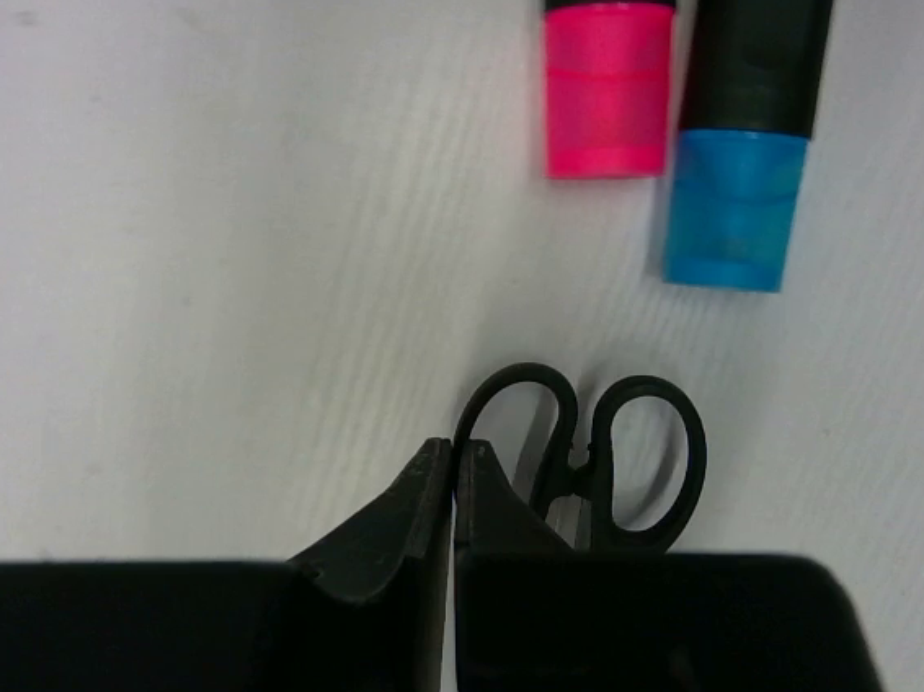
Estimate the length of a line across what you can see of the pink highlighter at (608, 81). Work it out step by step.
Physical size ≈ 2.6 cm
Opposite edges: (544, 81), (670, 81)
Apparent size = 670 - 544 = 126 px
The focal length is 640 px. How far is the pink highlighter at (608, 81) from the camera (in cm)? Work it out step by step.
Distance from the camera = focal length · physical size / apparent size = 640 · 2.6 / 126 = 13.2 cm
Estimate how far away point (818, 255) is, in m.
0.146
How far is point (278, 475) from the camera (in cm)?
16.8
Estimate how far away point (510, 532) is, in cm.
8.9
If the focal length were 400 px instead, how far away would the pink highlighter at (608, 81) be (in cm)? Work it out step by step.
Distance from the camera = focal length · physical size / apparent size = 400 · 2.6 / 126 = 8.3 cm
